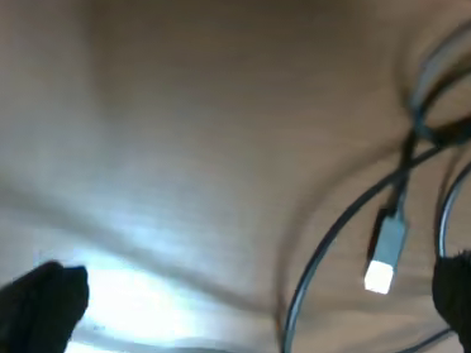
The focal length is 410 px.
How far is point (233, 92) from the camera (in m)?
0.195
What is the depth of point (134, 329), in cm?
19.4
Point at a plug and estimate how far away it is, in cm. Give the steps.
Position in the image: (391, 229)
Edges: (376, 291), (395, 216)
Size in the image = √((395 - 376)² + (291 - 216)²) = 77 px
Physical size ≈ 4.3 cm
Distance = focal length × physical size / size in the image = 410 × 4.3 / 77 = 22.9 cm
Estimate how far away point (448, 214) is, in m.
0.235
